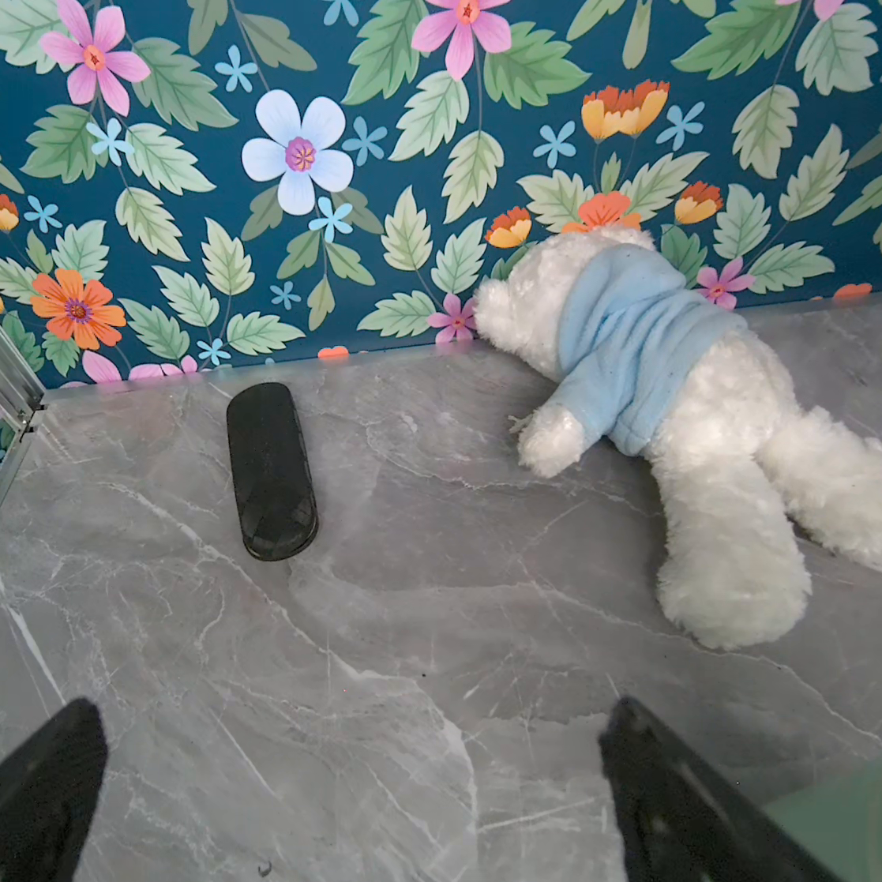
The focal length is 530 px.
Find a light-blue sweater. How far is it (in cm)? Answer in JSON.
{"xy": [642, 328], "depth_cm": 35.3}
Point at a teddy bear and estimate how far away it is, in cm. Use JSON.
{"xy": [668, 380], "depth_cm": 33.5}
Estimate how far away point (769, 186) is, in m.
0.431
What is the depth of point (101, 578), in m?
0.411
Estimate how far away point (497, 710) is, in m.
0.316
